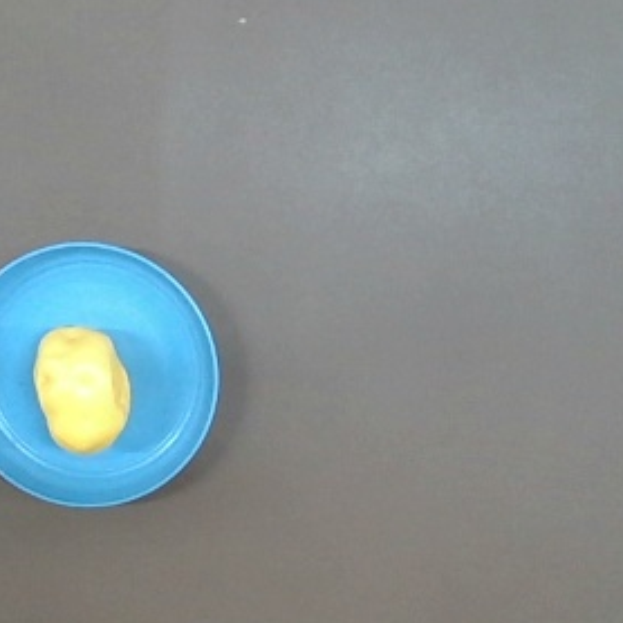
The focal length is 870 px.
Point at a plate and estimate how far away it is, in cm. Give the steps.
Pixel: (99, 285)
Edges: (85, 243), (85, 505)
Span in pixels = 505 - 243 = 262 px
Real span ≈ 19.7 cm
Distance from the camera = focal length * real span / span in pixels = 870 * 19.7 / 262 = 65.4 cm
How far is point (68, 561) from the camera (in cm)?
68.6
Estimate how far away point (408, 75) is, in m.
0.629
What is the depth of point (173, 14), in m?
0.628
